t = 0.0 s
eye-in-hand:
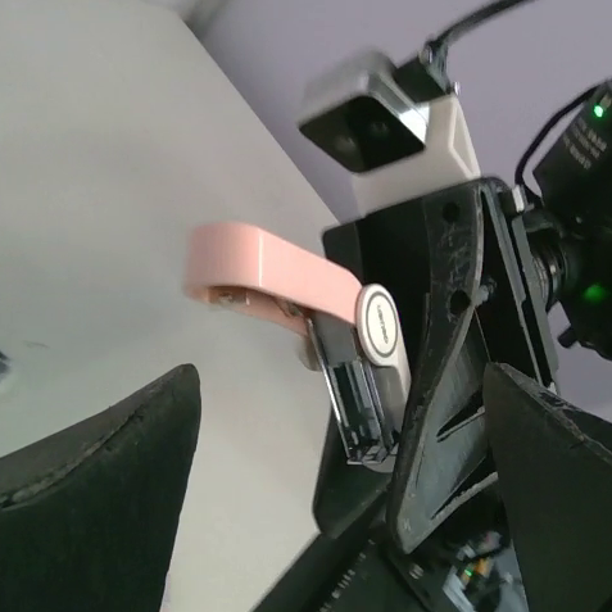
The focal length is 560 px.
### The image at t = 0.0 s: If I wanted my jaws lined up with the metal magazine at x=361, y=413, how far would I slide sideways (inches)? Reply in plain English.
Laterally, the metal magazine at x=361, y=413 lies away from the gripper tips by 0.2 inches to the right.

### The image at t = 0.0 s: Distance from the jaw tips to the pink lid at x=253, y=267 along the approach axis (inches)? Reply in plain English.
Ignoring sideways offset, the pink lid at x=253, y=267 is ahead of the fingertips along the tool axis by 0.3 inches.

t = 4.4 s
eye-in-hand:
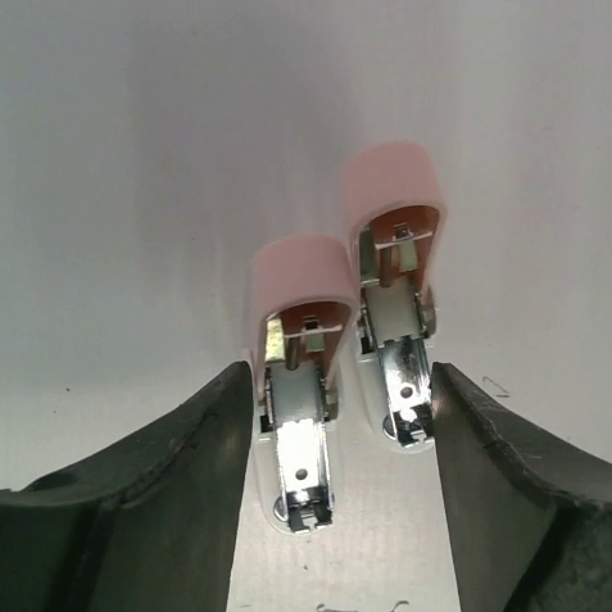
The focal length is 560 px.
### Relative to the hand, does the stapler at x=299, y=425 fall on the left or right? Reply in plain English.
The stapler at x=299, y=425 is positioned to the gripper's left.

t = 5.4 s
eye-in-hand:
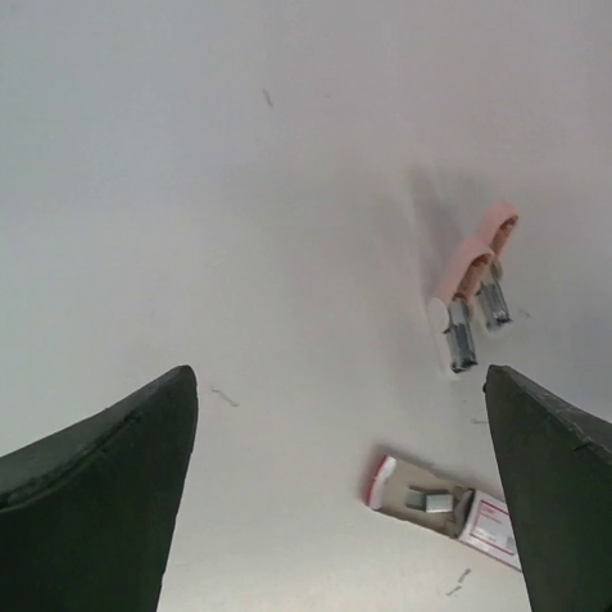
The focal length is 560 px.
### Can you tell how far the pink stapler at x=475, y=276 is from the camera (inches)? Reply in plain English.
The pink stapler at x=475, y=276 sits 15.5 inches from the camera.

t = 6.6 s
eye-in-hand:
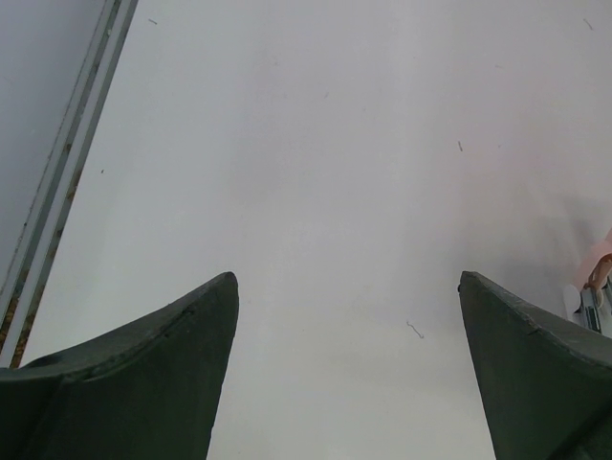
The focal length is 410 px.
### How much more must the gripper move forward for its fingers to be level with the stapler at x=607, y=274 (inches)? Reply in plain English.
Ignoring sideways offset, the stapler at x=607, y=274 is ahead of the fingertips along the tool axis by 5.4 inches.

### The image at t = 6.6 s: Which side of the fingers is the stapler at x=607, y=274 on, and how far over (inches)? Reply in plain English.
Measured left/right from the fingertips, the stapler at x=607, y=274 sits 9.7 inches to the right.

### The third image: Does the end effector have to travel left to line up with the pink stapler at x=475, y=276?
no

